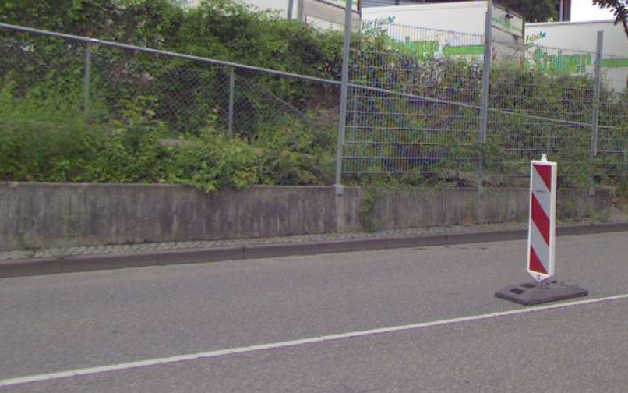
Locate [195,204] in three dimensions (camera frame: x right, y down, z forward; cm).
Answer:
(-142, 8, 961)

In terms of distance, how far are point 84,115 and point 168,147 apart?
1080 millimetres

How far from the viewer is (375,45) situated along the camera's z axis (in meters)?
14.0

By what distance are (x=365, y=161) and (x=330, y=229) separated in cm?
125

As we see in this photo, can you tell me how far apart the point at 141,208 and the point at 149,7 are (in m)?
4.57

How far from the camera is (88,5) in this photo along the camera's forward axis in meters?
12.4

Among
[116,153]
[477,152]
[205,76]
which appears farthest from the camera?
[205,76]

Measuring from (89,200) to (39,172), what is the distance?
0.65 metres

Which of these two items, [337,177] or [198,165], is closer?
[198,165]

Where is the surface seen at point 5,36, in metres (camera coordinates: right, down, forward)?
(-4.66, -2.36, 12.11)

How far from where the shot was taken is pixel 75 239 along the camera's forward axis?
8.86 meters

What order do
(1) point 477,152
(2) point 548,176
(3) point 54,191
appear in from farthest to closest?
(1) point 477,152, (3) point 54,191, (2) point 548,176

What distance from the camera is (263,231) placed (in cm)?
979

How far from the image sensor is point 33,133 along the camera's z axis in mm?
9109

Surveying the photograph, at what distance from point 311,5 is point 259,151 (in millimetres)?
7563

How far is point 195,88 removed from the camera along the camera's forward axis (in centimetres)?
1274

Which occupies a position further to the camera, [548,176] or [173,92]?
[173,92]

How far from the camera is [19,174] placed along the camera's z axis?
8.69m

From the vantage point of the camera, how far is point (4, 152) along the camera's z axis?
9.06 m

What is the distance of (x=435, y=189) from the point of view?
1129 centimetres

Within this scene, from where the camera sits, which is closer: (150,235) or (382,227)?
(150,235)

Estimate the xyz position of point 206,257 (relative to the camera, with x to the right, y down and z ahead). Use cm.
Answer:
(-118, 64, 881)

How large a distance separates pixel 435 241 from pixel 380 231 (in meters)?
0.76
